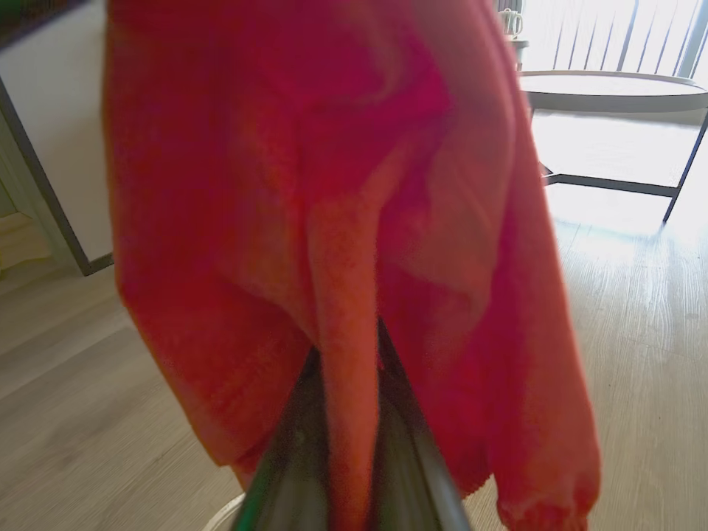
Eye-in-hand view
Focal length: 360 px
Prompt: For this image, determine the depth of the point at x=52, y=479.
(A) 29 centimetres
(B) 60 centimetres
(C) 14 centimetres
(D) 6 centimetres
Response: (B)

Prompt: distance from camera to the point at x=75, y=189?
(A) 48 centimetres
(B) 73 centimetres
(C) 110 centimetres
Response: (C)

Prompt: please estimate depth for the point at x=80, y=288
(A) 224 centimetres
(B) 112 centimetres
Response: (B)

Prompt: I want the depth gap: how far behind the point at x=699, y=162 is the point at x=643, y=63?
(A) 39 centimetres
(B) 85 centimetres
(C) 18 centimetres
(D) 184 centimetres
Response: (B)

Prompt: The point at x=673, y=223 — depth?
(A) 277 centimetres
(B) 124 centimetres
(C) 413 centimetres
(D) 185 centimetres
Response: (B)

